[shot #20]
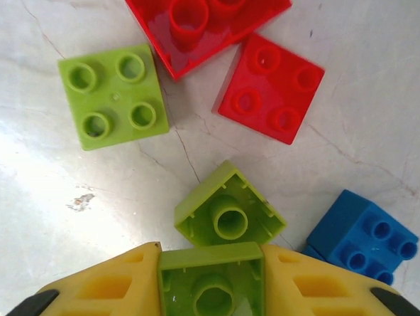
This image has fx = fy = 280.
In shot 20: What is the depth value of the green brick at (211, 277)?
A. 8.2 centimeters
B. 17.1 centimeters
A
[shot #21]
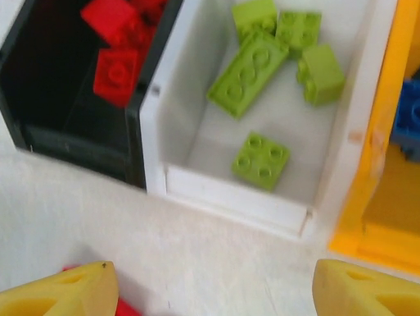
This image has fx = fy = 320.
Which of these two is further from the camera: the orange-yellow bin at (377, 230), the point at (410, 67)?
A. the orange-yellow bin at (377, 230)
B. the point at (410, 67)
B
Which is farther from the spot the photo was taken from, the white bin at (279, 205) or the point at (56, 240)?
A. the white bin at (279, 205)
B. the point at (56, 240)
B
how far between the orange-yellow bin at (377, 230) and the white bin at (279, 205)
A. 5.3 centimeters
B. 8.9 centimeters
A
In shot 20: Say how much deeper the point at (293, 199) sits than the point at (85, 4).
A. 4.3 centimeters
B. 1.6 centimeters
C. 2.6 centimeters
C
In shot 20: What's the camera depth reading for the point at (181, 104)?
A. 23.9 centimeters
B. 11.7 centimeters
B
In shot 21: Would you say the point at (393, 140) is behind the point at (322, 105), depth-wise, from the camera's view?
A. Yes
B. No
B
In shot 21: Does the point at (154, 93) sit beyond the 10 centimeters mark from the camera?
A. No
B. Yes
B
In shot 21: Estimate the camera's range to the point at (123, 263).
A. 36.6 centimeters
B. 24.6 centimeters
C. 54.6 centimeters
B
